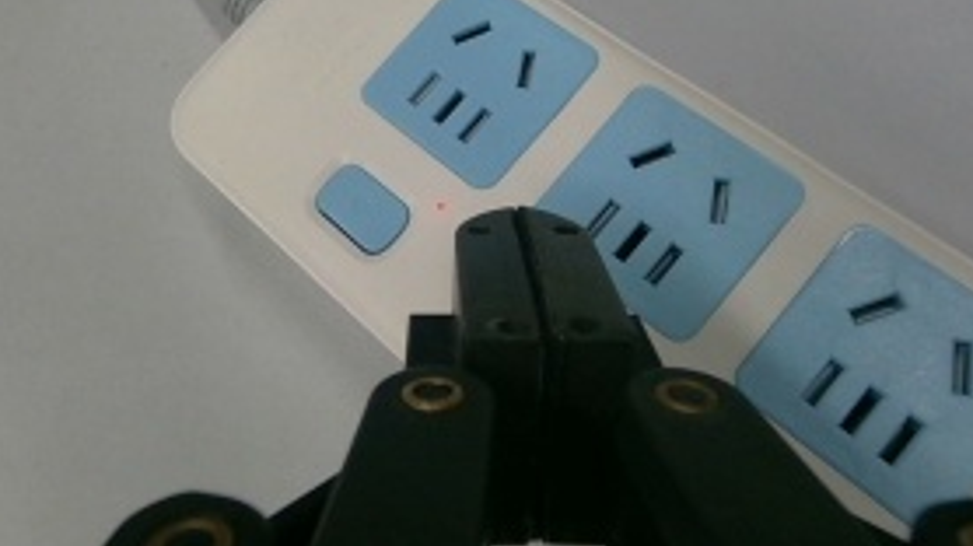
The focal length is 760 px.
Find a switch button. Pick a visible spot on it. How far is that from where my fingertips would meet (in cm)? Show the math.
Where the fingertips would meet: pixel (496, 257), depth ~ 11.2 cm
Switch button: pixel (365, 211), depth ~ 14.0 cm
Forward = object depth - fingertip depth = 14.0 - 11.2 = 2.8 cm
Right of the fingertips ~ -2.2 cm
Down from the fingertips ~ -0.7 cm
Total distance = sqrt(forward**2 + right**2 + down**2) = sqrt(2.8**2 + (-2.2)**2 + (-0.7)**2) = 3.6 cm
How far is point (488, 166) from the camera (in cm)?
13.7
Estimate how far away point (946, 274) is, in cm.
11.5
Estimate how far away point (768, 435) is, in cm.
6.3
